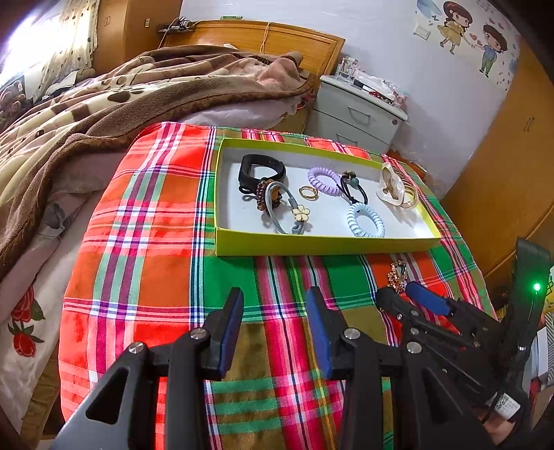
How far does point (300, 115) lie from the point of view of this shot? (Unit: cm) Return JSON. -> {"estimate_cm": 80.5}
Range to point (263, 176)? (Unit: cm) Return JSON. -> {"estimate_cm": 25.1}
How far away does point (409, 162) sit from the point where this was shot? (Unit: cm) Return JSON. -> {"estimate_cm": 97.6}
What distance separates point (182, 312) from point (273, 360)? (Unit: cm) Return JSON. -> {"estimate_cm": 7.2}
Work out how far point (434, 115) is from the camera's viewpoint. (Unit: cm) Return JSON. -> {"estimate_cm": 85.3}
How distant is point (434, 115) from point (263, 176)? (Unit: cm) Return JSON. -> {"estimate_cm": 133.7}
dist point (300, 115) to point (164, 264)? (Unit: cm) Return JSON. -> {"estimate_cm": 87.4}
